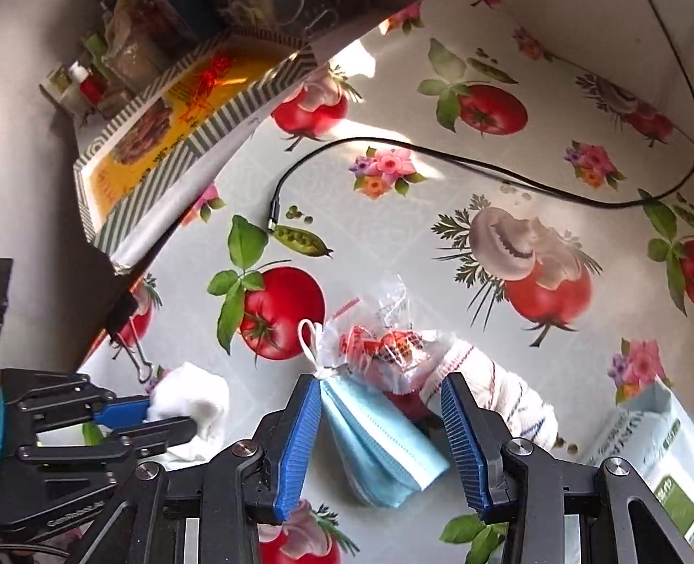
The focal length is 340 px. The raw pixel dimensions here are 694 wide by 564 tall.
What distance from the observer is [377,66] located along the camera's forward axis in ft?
0.882

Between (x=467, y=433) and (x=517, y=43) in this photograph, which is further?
(x=517, y=43)

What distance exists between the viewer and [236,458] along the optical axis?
0.244ft

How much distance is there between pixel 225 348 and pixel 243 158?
161 millimetres

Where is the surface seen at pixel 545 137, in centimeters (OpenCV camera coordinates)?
(17.1, -13.0, 24.1)

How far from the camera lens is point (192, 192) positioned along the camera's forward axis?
32.7 centimetres

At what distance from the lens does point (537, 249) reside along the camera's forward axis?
21.1 centimetres

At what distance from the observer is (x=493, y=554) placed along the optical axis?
13.9cm

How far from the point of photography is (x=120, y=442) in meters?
0.135

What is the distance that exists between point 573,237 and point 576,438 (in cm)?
14.3

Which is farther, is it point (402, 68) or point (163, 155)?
point (163, 155)

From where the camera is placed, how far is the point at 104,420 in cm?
15.4

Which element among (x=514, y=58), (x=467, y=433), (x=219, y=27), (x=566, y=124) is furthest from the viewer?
(x=219, y=27)

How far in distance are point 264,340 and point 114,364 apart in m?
0.173

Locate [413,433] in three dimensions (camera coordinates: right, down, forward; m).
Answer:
(0.036, 0.084, 0.173)

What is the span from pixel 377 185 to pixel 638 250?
0.216 metres

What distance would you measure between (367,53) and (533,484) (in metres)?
0.327

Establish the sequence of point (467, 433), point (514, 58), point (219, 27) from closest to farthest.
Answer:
point (467, 433) → point (514, 58) → point (219, 27)

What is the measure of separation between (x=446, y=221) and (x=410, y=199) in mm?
33

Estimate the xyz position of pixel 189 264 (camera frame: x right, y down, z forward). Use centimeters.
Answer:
(-13.8, -1.6, 27.5)

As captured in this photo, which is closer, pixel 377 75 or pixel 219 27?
pixel 377 75

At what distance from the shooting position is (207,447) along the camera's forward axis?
177mm

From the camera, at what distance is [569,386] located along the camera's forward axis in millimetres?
174
